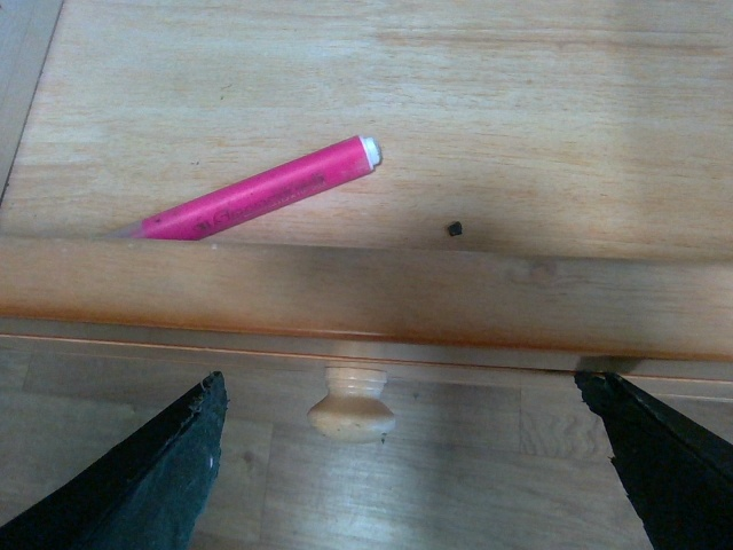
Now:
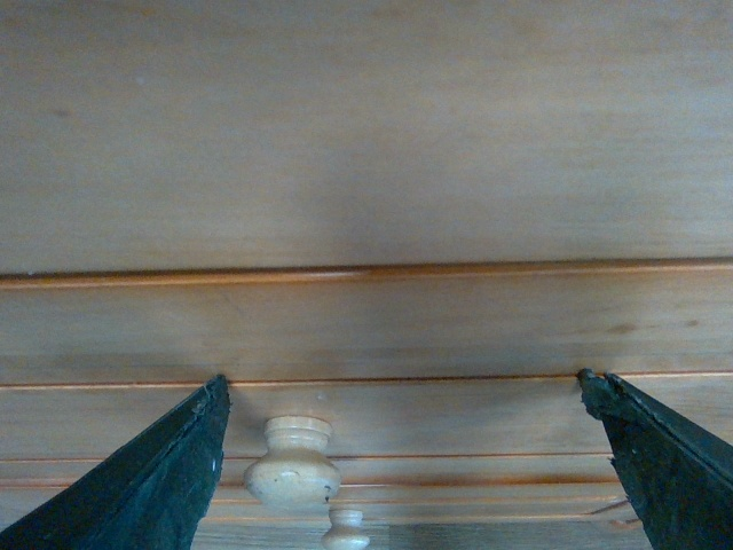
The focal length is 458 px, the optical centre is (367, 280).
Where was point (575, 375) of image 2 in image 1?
on the gripper
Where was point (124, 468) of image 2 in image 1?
on the gripper
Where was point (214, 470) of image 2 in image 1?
on the gripper
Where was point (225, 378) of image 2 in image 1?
on the gripper
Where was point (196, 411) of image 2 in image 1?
on the gripper
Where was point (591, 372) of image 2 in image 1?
on the gripper
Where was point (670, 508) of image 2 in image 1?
on the gripper
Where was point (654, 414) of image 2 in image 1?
on the gripper
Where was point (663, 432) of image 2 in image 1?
on the gripper
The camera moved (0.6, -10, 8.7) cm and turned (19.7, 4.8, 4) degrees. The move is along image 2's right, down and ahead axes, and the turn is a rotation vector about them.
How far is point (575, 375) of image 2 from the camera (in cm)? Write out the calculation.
Same point in image 1: it moves with the camera, so can't triangulate
Depth: about 9.8 cm
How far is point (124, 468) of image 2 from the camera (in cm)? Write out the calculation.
Same point in image 1: it moves with the camera, so can't triangulate
Depth: about 6.9 cm
